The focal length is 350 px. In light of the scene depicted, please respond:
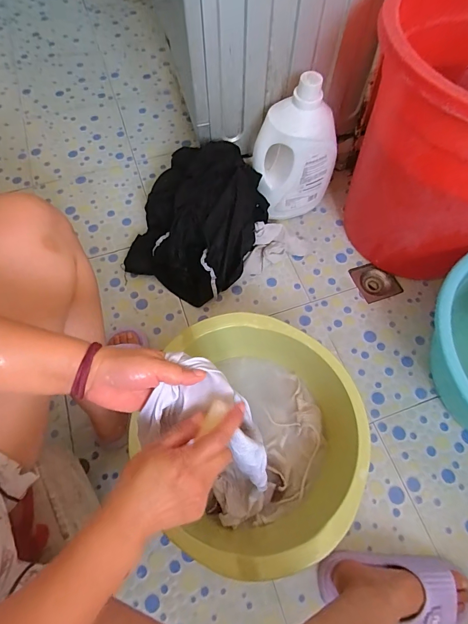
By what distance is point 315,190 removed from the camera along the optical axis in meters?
0.876

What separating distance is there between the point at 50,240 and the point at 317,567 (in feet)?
2.261

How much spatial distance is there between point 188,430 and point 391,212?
2.054ft

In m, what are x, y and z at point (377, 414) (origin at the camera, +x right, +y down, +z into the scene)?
(0.301, 0.214, 0.725)

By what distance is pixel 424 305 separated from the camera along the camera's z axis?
82.8 cm

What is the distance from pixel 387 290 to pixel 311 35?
22.62 inches

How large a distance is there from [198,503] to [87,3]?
74.55 inches

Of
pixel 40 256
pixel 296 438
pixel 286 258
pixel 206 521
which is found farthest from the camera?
pixel 286 258

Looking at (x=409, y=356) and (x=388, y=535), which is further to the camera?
(x=409, y=356)

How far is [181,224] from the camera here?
0.788 meters

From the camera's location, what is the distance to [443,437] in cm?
70.5

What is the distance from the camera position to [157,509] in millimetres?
307

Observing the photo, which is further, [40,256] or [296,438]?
[296,438]

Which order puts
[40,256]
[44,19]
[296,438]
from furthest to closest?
1. [44,19]
2. [296,438]
3. [40,256]

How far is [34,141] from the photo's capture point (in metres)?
1.071

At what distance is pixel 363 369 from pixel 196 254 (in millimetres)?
460

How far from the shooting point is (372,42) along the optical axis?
724 mm

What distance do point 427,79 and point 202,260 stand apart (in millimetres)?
507

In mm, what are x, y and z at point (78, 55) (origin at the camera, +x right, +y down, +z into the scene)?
(-572, -940, 1269)

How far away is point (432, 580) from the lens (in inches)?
21.70

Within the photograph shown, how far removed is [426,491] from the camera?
26.05 inches

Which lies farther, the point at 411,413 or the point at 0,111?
the point at 0,111

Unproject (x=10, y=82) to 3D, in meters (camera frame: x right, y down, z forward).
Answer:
(-0.769, -0.789, 1.188)
